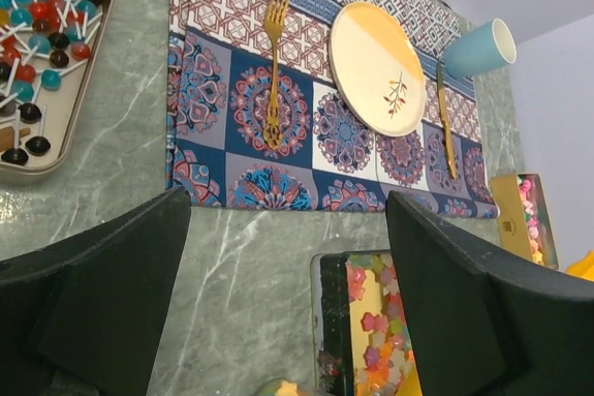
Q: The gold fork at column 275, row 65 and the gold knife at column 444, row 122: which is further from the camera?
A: the gold knife
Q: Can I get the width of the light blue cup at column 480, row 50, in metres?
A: 0.076 metres
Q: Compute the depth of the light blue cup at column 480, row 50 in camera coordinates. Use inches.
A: 27.0 inches
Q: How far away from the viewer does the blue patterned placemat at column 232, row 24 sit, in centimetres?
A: 45.4 centimetres
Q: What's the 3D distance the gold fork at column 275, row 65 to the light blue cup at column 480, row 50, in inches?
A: 15.9 inches
